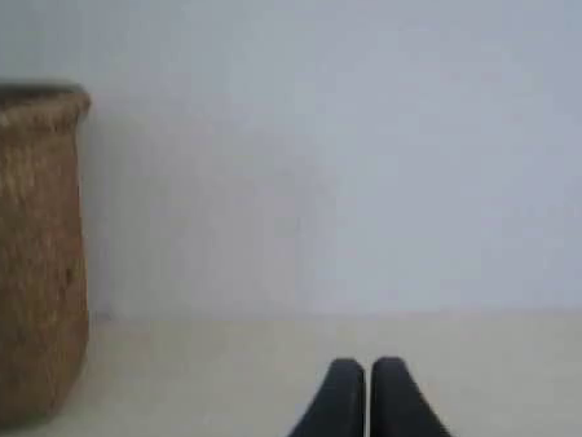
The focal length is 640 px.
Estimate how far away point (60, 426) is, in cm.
50.2
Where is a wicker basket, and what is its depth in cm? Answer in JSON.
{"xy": [16, 259], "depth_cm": 46.6}
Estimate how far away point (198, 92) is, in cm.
59.2
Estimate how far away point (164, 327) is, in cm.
66.3
